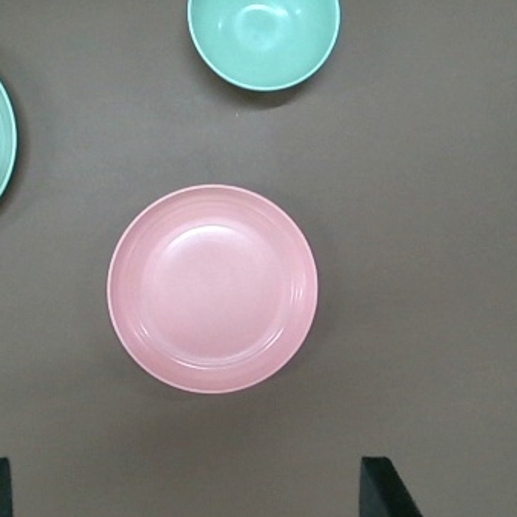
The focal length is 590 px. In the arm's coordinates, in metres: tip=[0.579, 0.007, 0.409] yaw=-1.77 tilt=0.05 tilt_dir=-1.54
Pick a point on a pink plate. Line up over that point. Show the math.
Pink plate: pixel (214, 275)
Where the gripper would land: (192, 280)
Offset right in the picture ≈ 0.022 m
Offset up in the picture ≈ 0.004 m
Picture right, in the arm's axes = (cos(yaw), sin(yaw)) = (cos(-1.77), sin(-1.77)) = (-0.198, -0.980)
Picture up, in the arm's axes = (-sin(yaw), cos(yaw)) = (0.980, -0.198)
Move = offset right × picture right + offset up × picture up = 0.022 × (-0.198, -0.980) + 0.004 × (0.980, -0.198) = (0.000, -0.022) m
Goal = tip + move = (0.579, 0.007) + (0.000, -0.022) = (0.579, -0.015) m
Distance to move = √(0.000² + (-0.022)²) = 0.022 m
Lined up to begin with (within 0.02 m)? 0.022 ≥ 0.02, so no
